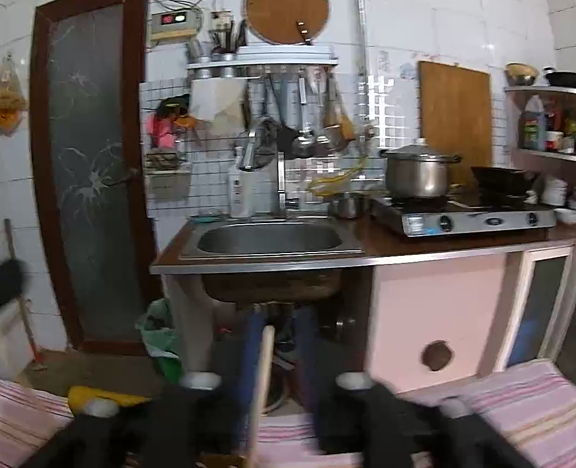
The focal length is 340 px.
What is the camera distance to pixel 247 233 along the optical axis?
115.1 centimetres

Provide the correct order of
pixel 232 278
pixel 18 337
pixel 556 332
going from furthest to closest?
1. pixel 18 337
2. pixel 556 332
3. pixel 232 278

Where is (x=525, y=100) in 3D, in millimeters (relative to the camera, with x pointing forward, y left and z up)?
(1314, -1233, 681)

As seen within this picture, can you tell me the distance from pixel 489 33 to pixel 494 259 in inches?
48.21

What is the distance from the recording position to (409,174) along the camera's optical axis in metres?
1.058

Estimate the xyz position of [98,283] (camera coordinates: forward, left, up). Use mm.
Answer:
(1493, 954, -254)

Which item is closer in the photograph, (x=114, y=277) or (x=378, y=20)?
(x=378, y=20)

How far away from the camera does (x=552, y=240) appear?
99.6 centimetres

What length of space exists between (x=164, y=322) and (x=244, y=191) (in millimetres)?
652

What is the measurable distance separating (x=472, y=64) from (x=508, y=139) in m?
0.441

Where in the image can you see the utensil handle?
(261,395)

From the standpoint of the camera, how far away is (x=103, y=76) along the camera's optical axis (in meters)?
1.225

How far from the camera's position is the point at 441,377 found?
1.166 meters

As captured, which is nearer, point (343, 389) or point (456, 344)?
point (343, 389)

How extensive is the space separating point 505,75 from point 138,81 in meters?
1.824

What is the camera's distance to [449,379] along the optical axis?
118.0 centimetres

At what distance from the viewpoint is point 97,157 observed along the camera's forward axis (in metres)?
1.326

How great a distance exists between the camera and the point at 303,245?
1020 millimetres
